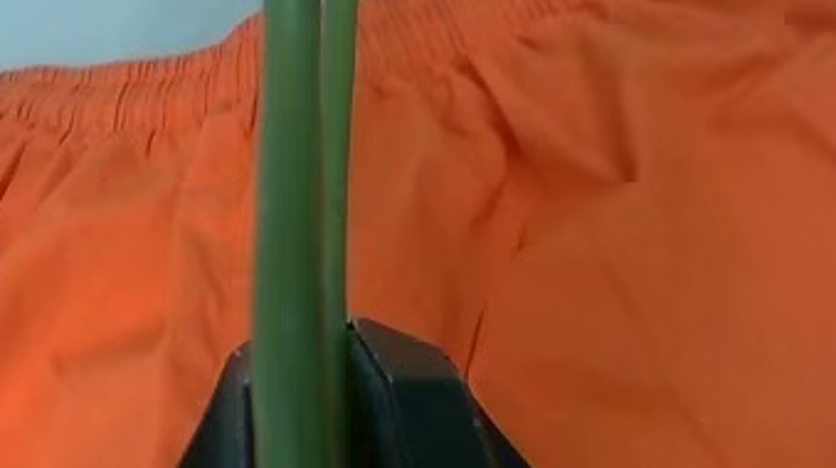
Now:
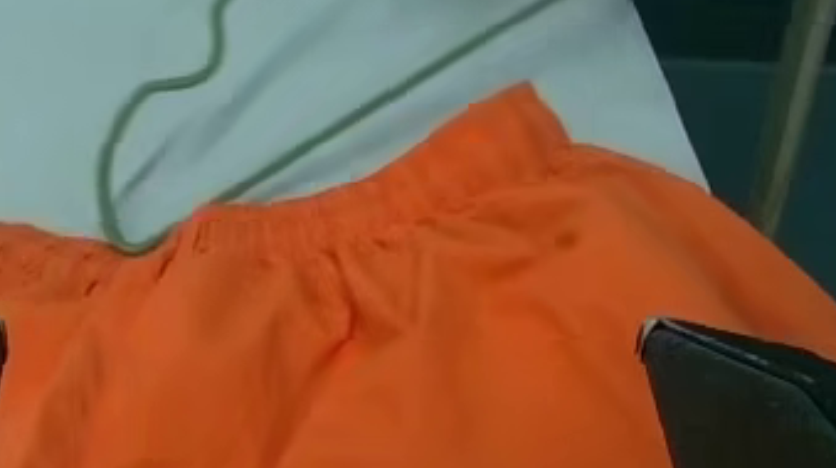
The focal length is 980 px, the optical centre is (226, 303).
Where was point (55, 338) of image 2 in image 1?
[137, 242]
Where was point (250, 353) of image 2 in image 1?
[396, 225]
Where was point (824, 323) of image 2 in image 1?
out of view
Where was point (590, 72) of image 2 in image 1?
out of view
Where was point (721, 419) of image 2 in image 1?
on the gripper
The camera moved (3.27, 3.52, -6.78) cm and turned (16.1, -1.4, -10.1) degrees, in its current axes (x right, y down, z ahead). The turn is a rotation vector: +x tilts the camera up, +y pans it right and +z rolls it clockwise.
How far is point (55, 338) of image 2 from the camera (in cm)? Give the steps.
Match in image 1: (137, 242)
Lens distortion: small
With the camera's turn undone = (137, 242) rotated by (-16.1, 1.4, 10.1) degrees = (147, 506)
Parallax in y = 506 − 338 = 168 px
Pixels from centre = 506 − 303 = 203 px
Depth = (focal length × move down − pixels from centre × move ahead) ÷ parallax = (980 × 3.52 − 203 × (-6.78)) ÷ 168 = (3449.6 − (-1376.34)) ÷ 168 = 4825.94 ÷ 168 = 28.7 cm
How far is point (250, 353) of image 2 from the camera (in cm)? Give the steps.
Match in image 1: (396, 225)
Lens distortion: small
With the camera's turn undone = (396, 225) rotated by (-16.1, 1.4, 10.1) degrees = (411, 537)
Parallax in y = 537 − 353 = 184 px
Pixels from centre = 537 − 303 = 234 px
Depth = (focal length × move down − pixels from centre × move ahead) ÷ parallax = (980 × 3.52 − 234 × (-6.78)) ÷ 184 = (3449.6 − (-1586.52)) ÷ 184 = 5036.12 ÷ 184 = 27.4 cm
